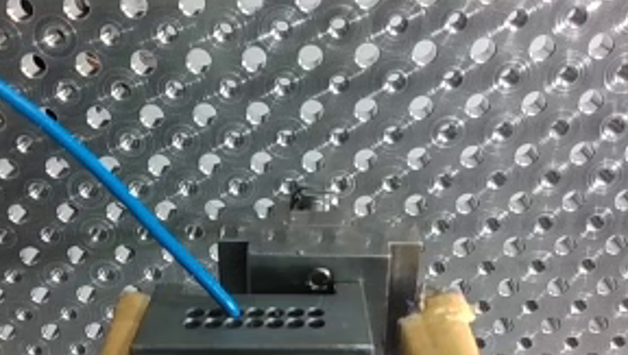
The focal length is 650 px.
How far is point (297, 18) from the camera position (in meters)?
0.236

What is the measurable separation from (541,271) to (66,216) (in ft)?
0.654

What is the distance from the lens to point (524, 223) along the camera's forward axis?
0.269 meters

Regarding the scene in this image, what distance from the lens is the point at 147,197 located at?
263mm

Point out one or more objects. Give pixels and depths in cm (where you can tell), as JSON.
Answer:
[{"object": "metal holder", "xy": [278, 262], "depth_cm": 13.7}, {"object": "blue cable", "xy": [40, 120]}, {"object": "black connector", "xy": [256, 338], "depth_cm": 11.5}]

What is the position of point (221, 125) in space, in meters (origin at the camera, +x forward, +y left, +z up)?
(0.251, 0.035, 0.020)

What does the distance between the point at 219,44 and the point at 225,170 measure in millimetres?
49

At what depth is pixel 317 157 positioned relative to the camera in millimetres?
257

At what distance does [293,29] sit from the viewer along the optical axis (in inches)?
9.34

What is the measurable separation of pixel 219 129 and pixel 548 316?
0.164 meters

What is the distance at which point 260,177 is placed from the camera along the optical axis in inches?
10.22

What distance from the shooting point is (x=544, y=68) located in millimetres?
243

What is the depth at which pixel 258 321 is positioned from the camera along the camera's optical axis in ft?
0.397

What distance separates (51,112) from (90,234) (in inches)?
2.11

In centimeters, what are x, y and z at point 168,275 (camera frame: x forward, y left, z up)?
(27.9, 6.3, -4.2)
